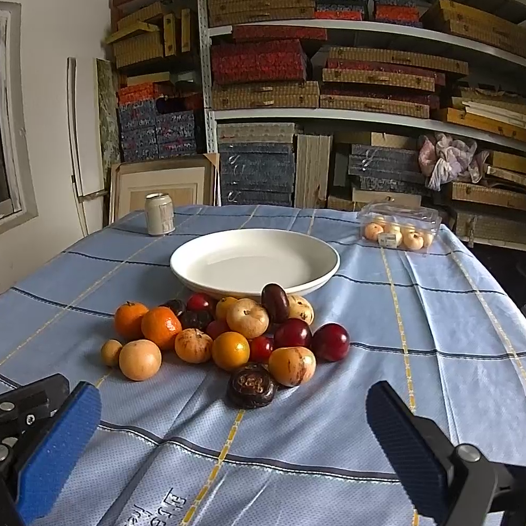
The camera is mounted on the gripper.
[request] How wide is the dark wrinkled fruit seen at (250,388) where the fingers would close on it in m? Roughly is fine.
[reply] approximately 0.04 m
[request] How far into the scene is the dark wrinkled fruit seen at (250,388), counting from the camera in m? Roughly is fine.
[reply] approximately 0.27 m
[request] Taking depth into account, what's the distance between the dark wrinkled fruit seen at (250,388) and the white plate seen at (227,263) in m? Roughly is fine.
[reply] approximately 0.30 m
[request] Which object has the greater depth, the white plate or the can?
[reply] the can
